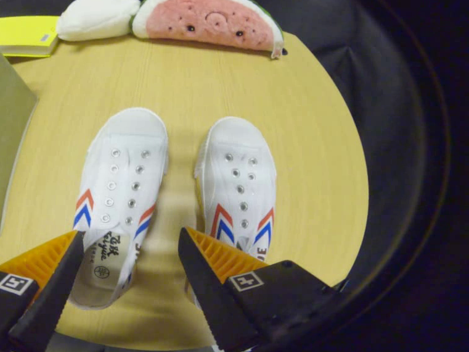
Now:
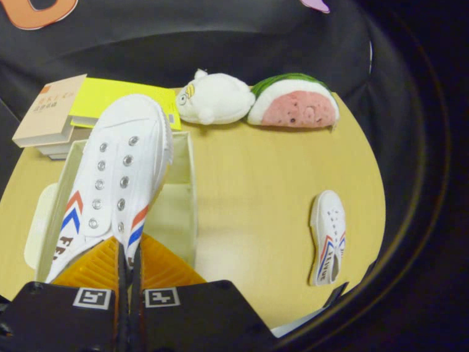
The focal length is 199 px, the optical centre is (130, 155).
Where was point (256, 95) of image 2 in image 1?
[141, 4]
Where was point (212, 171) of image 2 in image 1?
[62, 86]
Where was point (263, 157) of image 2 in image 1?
[138, 69]
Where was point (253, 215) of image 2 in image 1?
[88, 137]
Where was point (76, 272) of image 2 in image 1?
on the gripper
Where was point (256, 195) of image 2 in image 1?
[104, 112]
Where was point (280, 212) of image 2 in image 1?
hidden
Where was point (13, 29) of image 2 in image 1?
out of view
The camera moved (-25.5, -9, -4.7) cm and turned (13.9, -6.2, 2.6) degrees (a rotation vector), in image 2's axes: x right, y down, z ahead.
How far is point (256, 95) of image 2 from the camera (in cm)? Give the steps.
Same point in image 1: (141, 4)
Lens distortion: too large to triangulate
Depth by eye ≈ 38.1 cm
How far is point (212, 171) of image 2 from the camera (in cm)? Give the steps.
Same point in image 1: (62, 86)
Lens distortion: too large to triangulate
Depth by eye ≈ 38.8 cm
